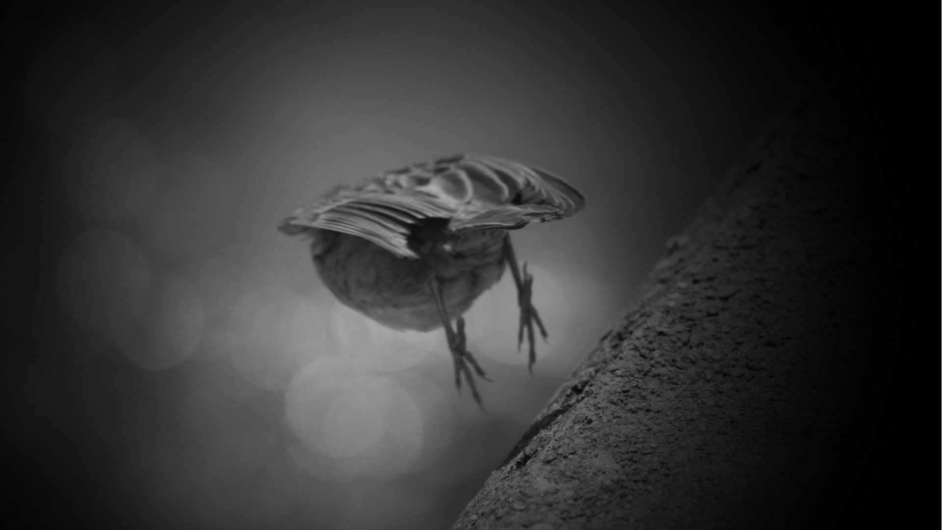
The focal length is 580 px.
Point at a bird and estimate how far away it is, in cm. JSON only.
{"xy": [433, 242], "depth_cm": 17.3}
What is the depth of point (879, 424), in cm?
11.6
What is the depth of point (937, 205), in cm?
14.6
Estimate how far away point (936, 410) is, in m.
0.114
